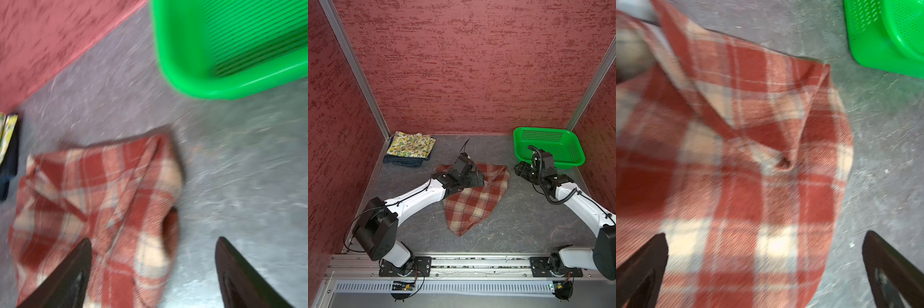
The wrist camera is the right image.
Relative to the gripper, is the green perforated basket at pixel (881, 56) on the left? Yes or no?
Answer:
No
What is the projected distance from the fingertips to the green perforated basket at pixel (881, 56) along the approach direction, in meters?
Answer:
0.275
